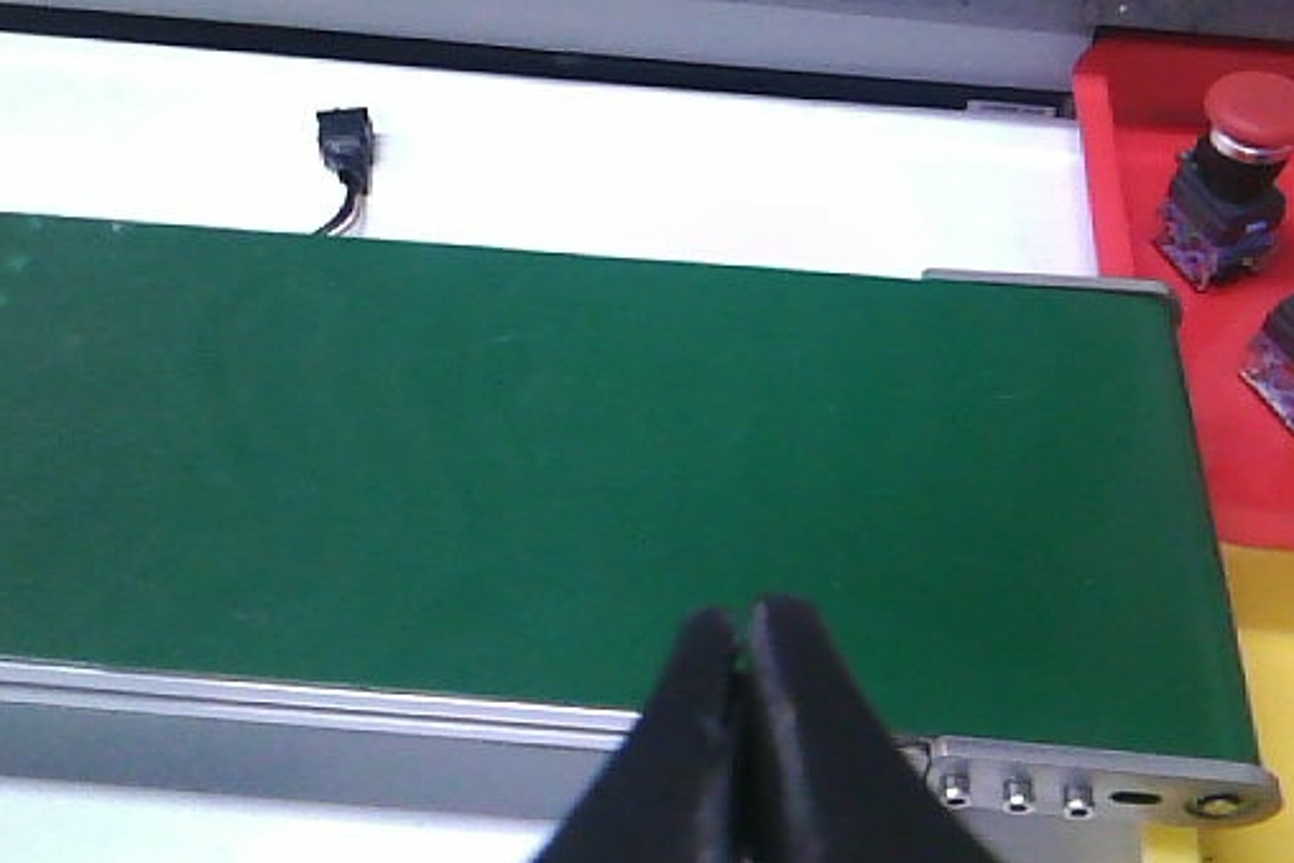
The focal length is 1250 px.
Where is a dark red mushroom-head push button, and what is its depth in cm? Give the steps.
Location: (1221, 210)
Edge pixels: (1194, 284), (1277, 75)
Size in pixels = √((1277 - 1194)² + (284 - 75)²) = 225 px
Actual size ≈ 8.1 cm
Distance = focal length × actual size / size in pixels = 1250 × 8.1 / 225 = 45.0 cm
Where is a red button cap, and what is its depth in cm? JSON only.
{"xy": [1262, 108], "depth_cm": 43.1}
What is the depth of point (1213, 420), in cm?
43.9
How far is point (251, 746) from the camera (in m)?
0.319
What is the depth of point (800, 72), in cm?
55.9
